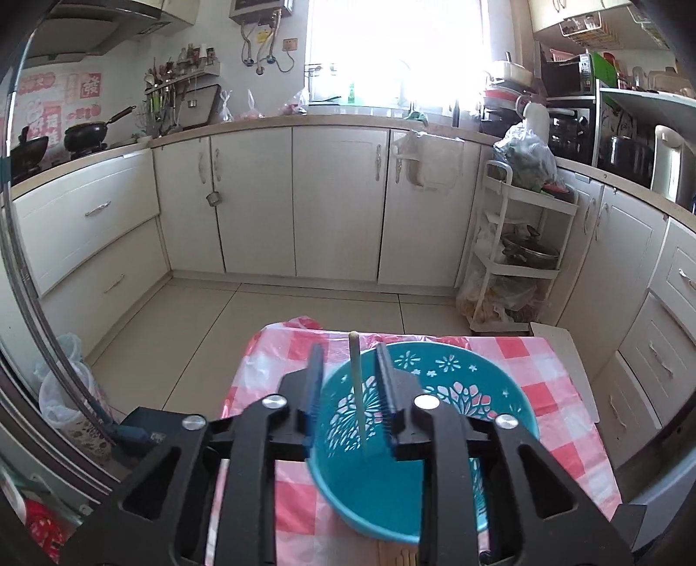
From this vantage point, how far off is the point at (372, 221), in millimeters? 1067
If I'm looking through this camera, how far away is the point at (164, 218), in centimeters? 109.7
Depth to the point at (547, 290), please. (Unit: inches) 35.7
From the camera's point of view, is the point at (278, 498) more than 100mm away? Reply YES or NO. YES
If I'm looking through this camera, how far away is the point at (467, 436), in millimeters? 64
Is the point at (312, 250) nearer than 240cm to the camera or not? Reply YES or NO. YES
